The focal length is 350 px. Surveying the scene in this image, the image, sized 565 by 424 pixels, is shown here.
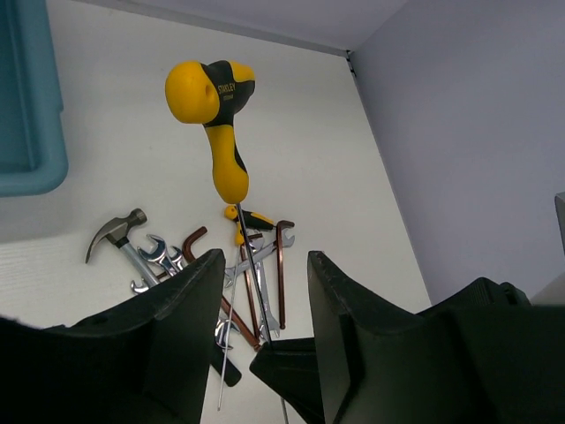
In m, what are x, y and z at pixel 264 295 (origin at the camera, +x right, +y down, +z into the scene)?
(-0.021, 0.109, 0.481)

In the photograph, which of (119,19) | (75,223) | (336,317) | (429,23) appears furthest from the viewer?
(429,23)

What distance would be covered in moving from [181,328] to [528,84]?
68.3cm

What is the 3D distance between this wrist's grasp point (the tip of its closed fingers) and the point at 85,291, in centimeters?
30.2

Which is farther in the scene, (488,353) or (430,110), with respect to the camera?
(430,110)

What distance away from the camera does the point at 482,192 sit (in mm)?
634

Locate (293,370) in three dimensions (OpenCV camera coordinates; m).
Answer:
(0.007, 0.073, 0.164)

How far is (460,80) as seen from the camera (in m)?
0.637

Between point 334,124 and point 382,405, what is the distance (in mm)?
668

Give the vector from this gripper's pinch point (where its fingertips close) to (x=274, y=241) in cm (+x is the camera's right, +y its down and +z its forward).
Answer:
(-0.2, 1.9, 36.5)

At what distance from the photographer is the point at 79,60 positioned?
435 mm

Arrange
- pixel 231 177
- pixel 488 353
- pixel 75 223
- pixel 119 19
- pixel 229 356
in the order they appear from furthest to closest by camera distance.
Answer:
pixel 119 19
pixel 229 356
pixel 75 223
pixel 231 177
pixel 488 353

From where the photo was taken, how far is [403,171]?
0.757m

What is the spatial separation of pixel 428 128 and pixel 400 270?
0.966 feet

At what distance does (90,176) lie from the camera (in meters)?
0.402

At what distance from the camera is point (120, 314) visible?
7.9cm

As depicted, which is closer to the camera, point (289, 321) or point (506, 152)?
point (289, 321)

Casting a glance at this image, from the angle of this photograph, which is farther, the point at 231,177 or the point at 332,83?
the point at 332,83

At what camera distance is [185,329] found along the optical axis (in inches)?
3.53

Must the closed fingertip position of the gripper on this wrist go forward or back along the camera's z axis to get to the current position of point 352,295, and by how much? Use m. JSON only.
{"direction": "back", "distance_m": 0.057}

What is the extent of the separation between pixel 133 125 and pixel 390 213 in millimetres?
497

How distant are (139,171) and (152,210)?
0.053m

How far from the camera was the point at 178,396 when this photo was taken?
8.4cm

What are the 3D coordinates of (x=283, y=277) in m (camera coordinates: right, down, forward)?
(0.007, 0.089, 0.509)

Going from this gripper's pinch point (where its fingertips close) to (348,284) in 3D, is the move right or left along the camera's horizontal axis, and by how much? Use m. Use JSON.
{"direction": "right", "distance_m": 0.026}

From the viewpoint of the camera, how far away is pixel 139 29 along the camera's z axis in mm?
497

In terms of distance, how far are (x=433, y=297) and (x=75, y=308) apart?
2.204 ft
